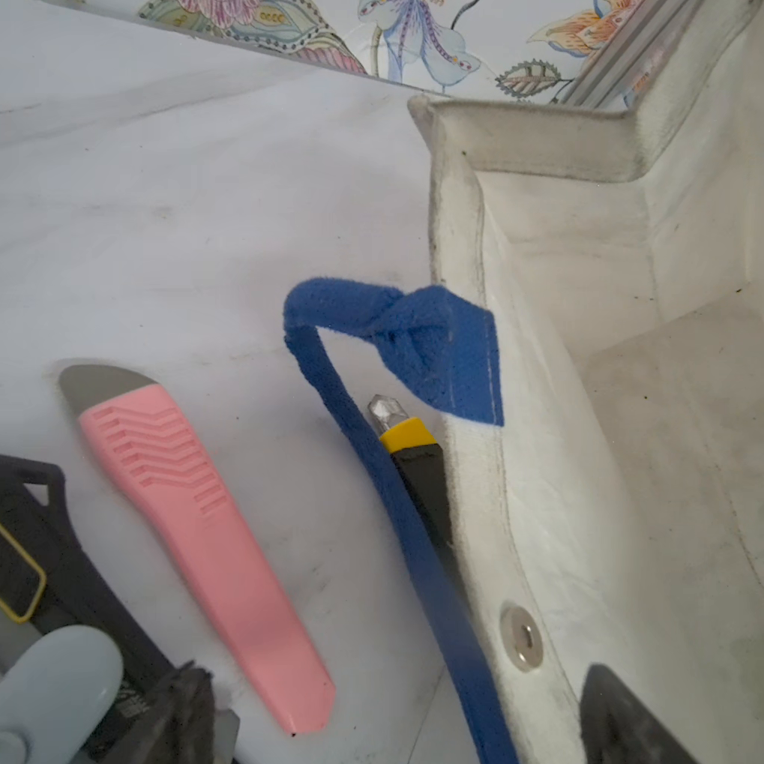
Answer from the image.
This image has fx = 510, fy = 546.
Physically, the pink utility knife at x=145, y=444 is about 16.3 cm in length.
